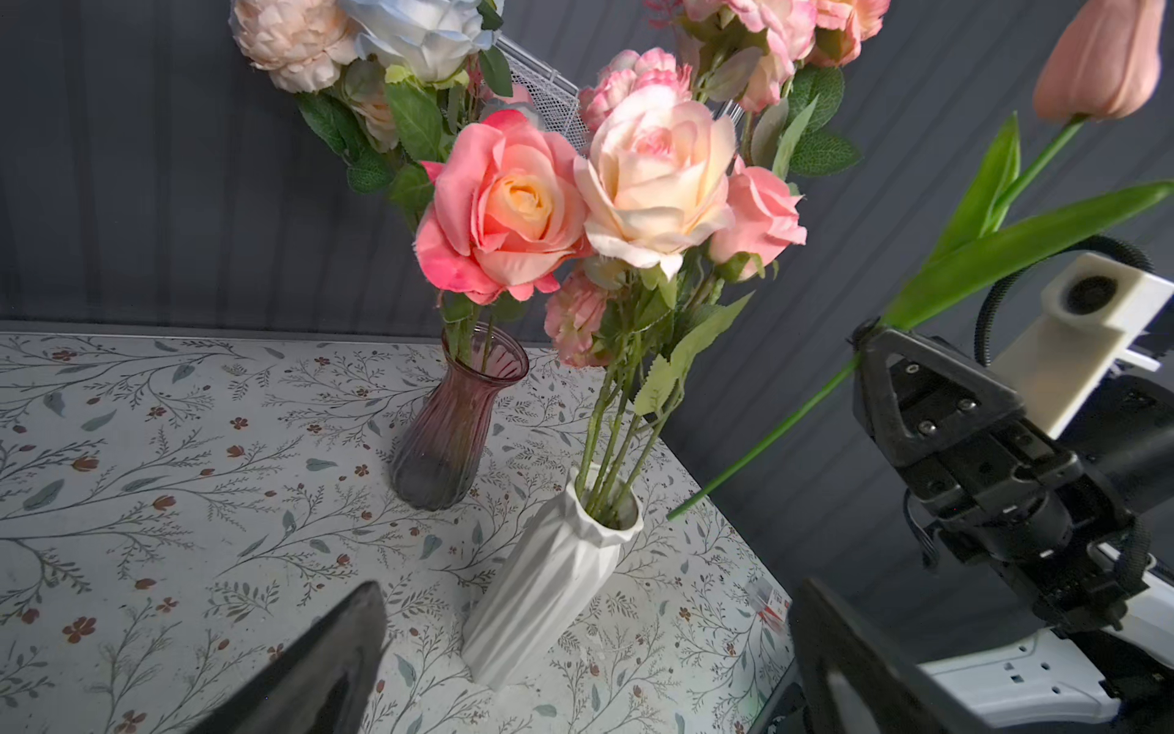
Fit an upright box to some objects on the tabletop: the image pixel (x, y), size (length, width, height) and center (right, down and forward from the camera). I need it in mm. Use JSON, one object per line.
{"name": "white ceramic vase", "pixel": [564, 556], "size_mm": [71, 37, 228], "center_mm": [-54, 199, 364]}

